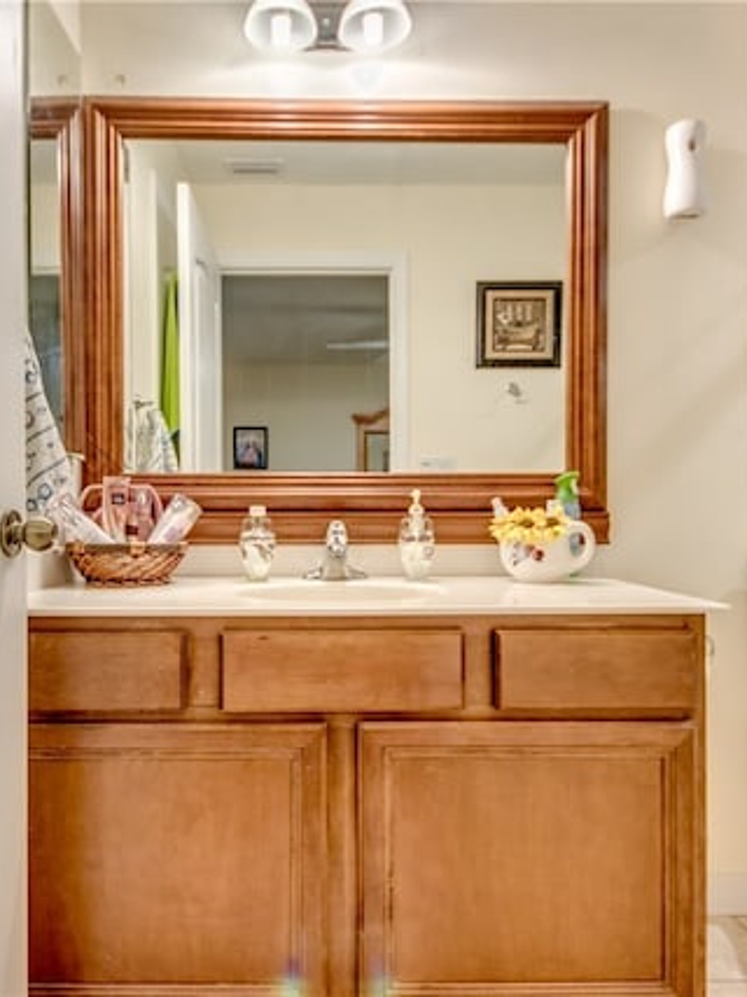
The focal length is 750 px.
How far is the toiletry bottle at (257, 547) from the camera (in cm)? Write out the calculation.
Endpoints: (257, 504), (257, 581)
Real span ≈ 17.0 cm
Span in the image = 581 − 504 = 77 px
Depth = focal length × real span / span in the image = 750 × 17.0 / 77 = 165.6 cm
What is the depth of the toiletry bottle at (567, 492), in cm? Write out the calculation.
Endpoints: (569, 470), (574, 520)
Real span ≈ 11.3 cm
Span in the image = √((574 − 569)² + (520 − 470)²) = 50 px
Depth = focal length × real span / span in the image = 750 × 11.3 / 50 = 169.5 cm
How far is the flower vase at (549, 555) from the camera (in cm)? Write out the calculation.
Endpoints: (504, 569), (596, 539)
Real span ≈ 21.2 cm
Span in the image = √((596 − 504)² + (569 − 539)²) = 97 px
Depth = focal length × real span / span in the image = 750 × 21.2 / 97 = 163.9 cm
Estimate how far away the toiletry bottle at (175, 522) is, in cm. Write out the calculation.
Endpoints: (189, 497), (160, 544)
Real span ≈ 11.9 cm
Span in the image = √((189 − 160)² + (544 − 497)²) = 55 px
Depth = focal length × real span / span in the image = 750 × 11.9 / 55 = 162.3 cm
